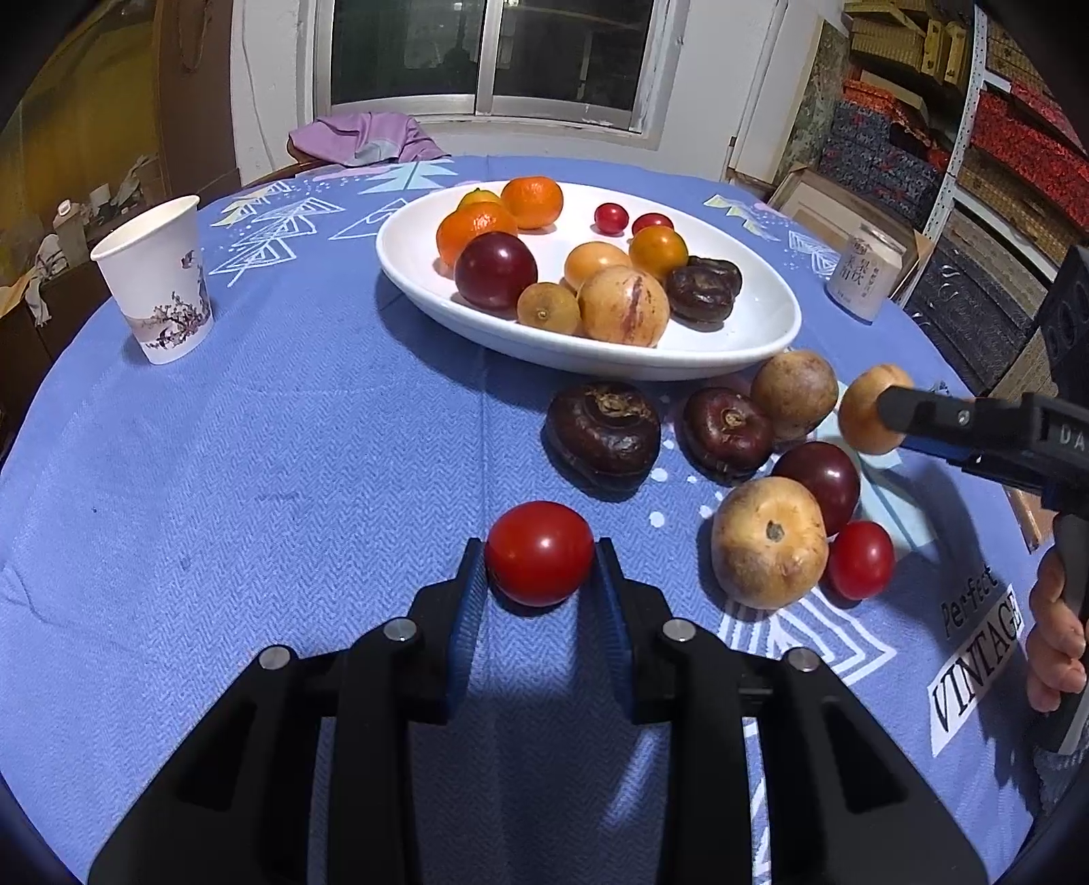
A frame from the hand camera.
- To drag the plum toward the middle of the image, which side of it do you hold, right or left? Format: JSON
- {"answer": "left"}
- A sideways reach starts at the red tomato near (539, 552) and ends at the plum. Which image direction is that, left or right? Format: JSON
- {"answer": "right"}
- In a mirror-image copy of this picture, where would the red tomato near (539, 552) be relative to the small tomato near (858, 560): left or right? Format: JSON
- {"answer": "right"}
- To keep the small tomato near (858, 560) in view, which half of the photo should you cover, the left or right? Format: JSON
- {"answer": "left"}
